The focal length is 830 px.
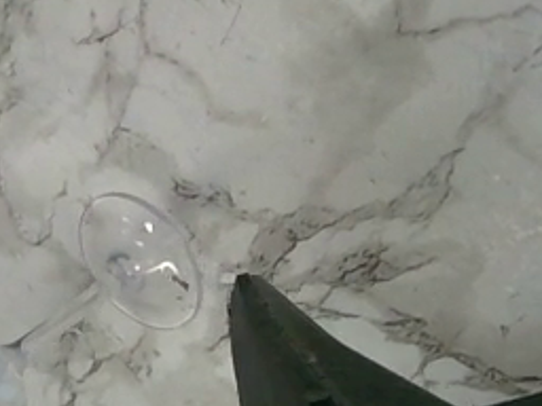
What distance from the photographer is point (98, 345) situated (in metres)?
0.420

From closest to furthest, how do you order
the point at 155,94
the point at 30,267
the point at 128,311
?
1. the point at 155,94
2. the point at 128,311
3. the point at 30,267

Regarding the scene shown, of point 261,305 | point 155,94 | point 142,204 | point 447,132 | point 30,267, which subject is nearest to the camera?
point 261,305

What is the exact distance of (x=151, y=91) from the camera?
1.051 feet

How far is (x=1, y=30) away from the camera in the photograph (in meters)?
0.351

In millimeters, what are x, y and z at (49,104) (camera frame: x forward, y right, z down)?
(356, -97, -43)

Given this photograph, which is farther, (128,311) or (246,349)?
(128,311)

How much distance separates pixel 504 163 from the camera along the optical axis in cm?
25.9

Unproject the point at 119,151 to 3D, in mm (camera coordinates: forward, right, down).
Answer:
(346, -64, -22)

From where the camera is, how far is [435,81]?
25.8 cm

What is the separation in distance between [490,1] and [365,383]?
0.169 meters

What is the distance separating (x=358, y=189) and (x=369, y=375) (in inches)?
7.65

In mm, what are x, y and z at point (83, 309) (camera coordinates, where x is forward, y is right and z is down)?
(413, -95, 54)

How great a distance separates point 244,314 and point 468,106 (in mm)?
147

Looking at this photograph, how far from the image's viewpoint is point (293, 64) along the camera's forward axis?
281 mm

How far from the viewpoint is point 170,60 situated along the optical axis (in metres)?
0.308

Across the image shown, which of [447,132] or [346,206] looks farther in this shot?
[346,206]

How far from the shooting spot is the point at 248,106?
29.9cm

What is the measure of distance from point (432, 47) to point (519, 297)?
0.084 meters

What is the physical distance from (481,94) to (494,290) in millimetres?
67

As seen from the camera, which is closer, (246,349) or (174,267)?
(246,349)

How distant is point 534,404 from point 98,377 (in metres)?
0.227

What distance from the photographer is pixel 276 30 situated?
0.278 metres
